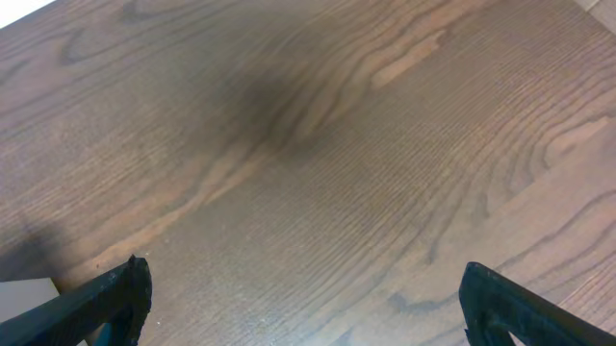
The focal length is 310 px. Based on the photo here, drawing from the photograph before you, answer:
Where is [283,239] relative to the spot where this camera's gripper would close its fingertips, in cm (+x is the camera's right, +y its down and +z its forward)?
(-2.2, 3.4, 22.0)

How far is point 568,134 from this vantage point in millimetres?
340

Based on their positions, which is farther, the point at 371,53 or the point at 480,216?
the point at 371,53

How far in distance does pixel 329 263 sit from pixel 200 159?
6.94 inches

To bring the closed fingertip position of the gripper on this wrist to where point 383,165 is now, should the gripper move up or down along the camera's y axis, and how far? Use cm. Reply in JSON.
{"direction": "up", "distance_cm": 4.1}

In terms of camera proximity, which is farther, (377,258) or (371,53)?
(371,53)

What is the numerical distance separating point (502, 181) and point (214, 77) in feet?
1.118

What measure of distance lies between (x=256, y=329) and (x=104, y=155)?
24.9cm

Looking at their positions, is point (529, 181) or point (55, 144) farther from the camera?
point (55, 144)

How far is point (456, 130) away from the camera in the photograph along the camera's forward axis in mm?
343

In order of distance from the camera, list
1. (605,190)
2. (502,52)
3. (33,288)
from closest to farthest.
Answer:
(33,288) < (605,190) < (502,52)

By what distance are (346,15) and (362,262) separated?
296 millimetres

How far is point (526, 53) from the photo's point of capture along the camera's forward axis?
1.209ft

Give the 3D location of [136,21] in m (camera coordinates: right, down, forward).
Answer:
(-0.214, -0.190, 0.392)

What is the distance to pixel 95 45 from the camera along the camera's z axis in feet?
1.258

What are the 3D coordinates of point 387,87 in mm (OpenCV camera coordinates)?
(95, -97, 359)

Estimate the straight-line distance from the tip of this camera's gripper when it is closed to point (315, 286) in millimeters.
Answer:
221

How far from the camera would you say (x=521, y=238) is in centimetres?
31.1

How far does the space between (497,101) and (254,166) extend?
0.283 meters

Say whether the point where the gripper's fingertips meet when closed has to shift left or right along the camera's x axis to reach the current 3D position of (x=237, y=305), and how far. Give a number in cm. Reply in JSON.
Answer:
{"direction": "left", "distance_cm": 6.5}

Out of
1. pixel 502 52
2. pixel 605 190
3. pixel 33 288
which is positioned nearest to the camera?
pixel 33 288

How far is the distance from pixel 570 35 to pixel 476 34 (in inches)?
4.37

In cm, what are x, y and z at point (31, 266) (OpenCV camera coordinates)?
(-27.7, 9.6, 31.3)

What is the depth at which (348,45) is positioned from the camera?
1.232ft

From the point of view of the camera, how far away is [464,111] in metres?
0.349

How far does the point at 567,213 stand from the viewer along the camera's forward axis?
12.47 inches

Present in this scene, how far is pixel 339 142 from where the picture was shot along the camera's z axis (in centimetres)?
34.2
